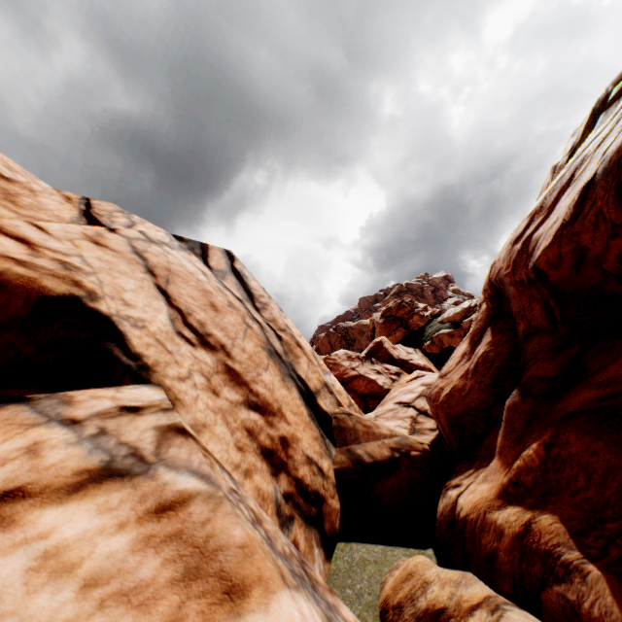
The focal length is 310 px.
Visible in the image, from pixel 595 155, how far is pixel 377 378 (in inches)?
849

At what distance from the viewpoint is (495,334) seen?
9.96 meters

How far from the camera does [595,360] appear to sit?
551 centimetres

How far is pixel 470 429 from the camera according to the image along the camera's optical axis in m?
9.53

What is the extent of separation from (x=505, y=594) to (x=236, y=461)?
5.26m

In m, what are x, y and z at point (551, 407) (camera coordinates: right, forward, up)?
(4.59, 5.94, -1.85)

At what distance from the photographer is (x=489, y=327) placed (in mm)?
10703

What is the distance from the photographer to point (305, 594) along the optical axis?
2.97 meters

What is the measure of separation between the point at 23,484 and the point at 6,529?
1.72 ft

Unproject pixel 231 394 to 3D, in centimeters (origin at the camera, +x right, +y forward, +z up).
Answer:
(-216, 848, -226)

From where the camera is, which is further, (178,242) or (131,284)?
(178,242)

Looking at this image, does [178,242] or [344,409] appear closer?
[178,242]

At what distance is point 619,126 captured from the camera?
546cm

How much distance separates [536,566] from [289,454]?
6012 mm

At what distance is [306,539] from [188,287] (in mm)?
7641

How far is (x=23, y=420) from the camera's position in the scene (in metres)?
4.02

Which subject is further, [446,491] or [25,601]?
[446,491]

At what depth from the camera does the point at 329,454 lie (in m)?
10.7

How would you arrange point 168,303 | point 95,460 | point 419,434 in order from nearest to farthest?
point 95,460, point 168,303, point 419,434

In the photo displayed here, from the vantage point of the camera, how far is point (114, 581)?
2500 millimetres

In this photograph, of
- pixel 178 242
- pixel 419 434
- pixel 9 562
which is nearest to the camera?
pixel 9 562

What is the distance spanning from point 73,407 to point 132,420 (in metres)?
0.89

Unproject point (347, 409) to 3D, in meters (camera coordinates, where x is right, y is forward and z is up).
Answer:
(1.59, 13.59, -4.31)
